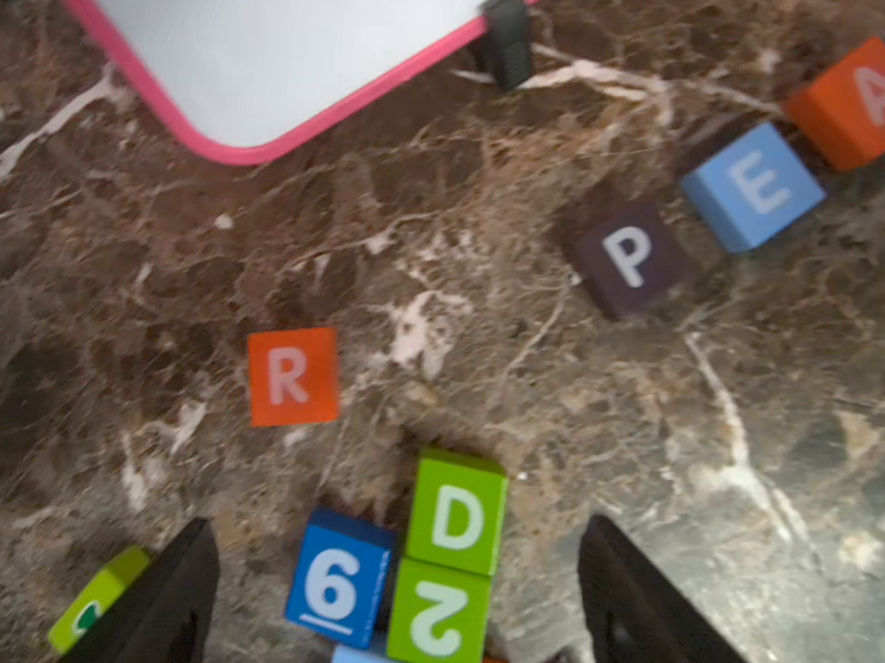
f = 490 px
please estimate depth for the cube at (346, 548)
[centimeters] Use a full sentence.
The camera is separated from the cube at (346, 548) by 16.2 cm.

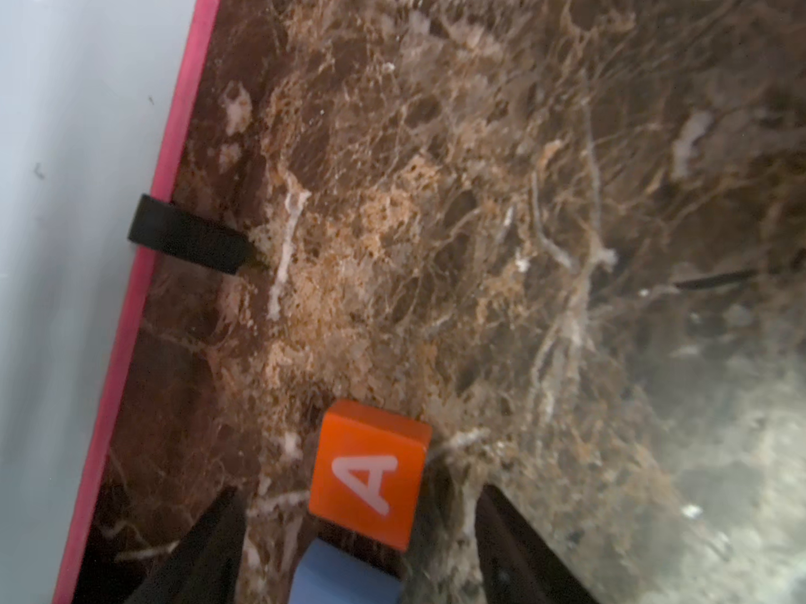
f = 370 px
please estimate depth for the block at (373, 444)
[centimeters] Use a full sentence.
The camera is separated from the block at (373, 444) by 10.3 cm.

